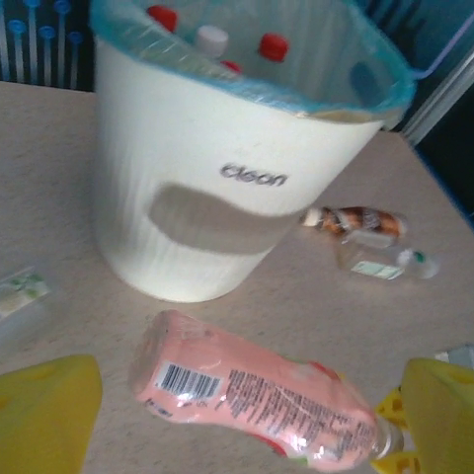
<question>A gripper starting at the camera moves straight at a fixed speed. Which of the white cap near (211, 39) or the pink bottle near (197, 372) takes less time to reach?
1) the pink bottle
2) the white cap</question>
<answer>1</answer>
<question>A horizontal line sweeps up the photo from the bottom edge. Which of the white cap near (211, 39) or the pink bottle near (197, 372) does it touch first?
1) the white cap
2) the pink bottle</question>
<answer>2</answer>
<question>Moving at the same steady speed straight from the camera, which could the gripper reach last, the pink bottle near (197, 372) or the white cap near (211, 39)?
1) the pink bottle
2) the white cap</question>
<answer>2</answer>
